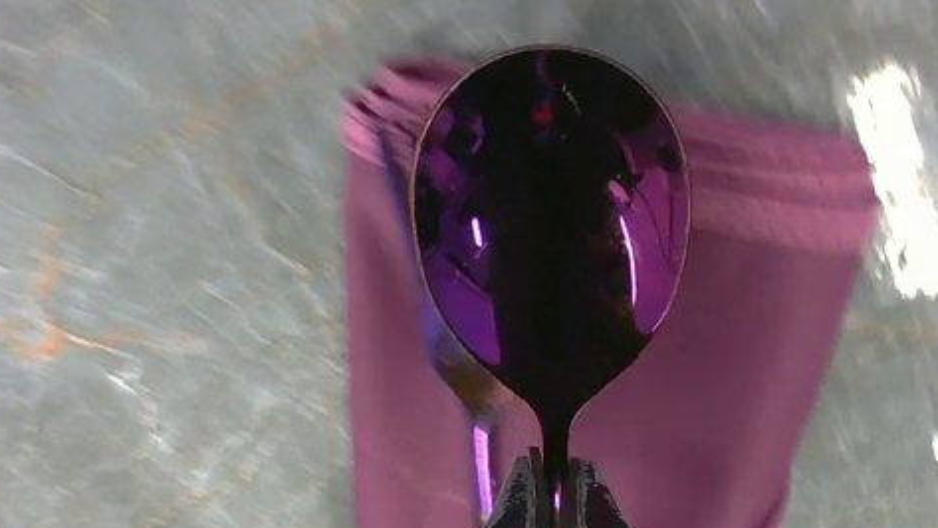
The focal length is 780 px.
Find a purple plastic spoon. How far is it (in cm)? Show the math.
Location: (548, 227)
Edges: (446, 326), (687, 186)
Apparent size = sqrt((687 - 446)^2 + (326 - 186)^2) = 279 px
Physical size ≈ 4.4 cm
Distance from the camera = focal length * physical size / apparent size = 780 * 4.4 / 279 = 12.3 cm
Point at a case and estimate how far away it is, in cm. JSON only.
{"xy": [774, 346], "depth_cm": 15.0}
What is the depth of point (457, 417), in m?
0.170
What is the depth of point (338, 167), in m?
0.153
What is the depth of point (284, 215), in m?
0.159
